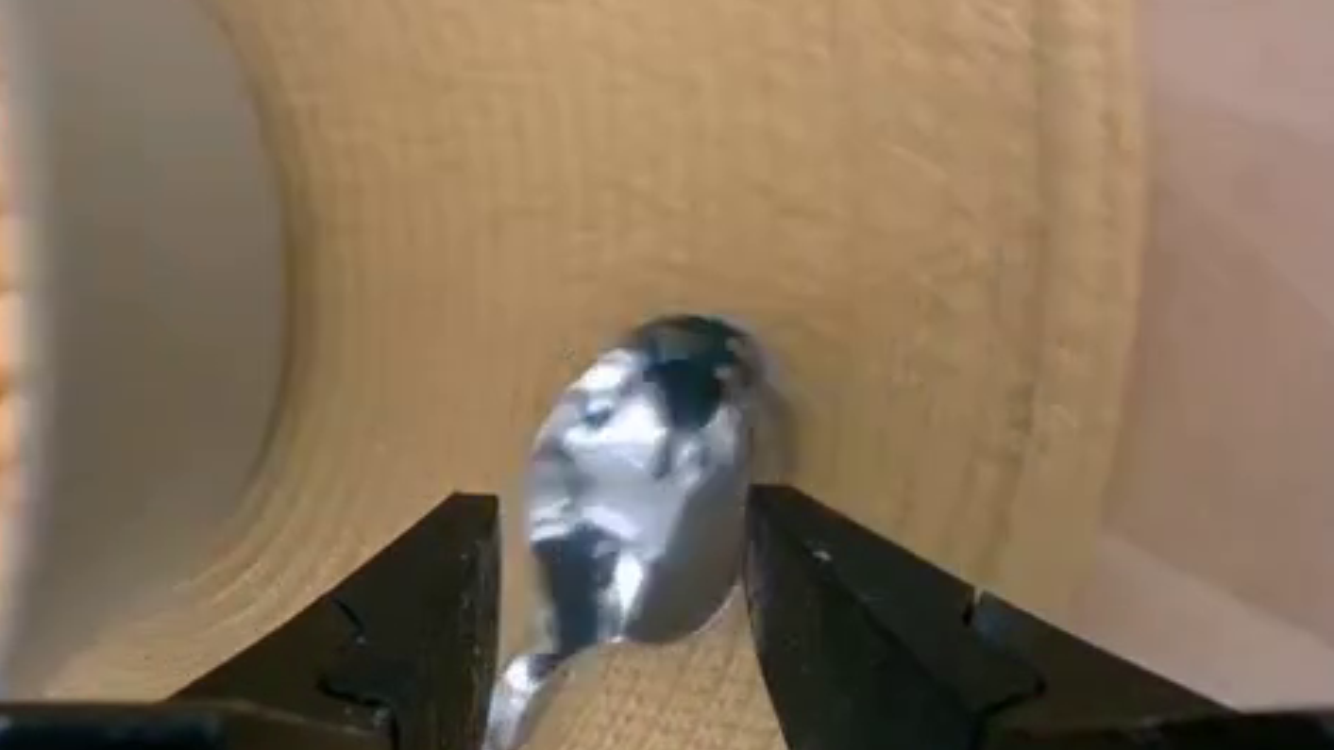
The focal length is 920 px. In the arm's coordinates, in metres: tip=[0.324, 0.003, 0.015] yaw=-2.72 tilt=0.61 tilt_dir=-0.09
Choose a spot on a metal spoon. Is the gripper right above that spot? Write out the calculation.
Metal spoon: pixel (644, 445)
Spot straight below the gripper: (648, 502)
Gap right in the image: about -0.001 m
Gap up in the image: about 0.007 m
Image right, in the arm's axes = (cos(yaw), sin(yaw)) = (cos(-2.72), sin(-2.72)) = (-0.912, -0.409)
Image up, in the arm's axes = (-sin(yaw), cos(yaw)) = (0.409, -0.912)
Move = gap right * image right + gap up * image up = -0.001 * (-0.912, -0.409) + 0.007 * (0.409, -0.912) = (0.004, -0.006) m
New position = tip + move = (0.324, 0.003) + (0.004, -0.006) = (0.328, -0.003) m
Length of the move = sqrt(0.004^2 + (-0.006)^2) = 0.007 m
Lined up (within 0.02 m)? 0.007 < 0.02, so yes
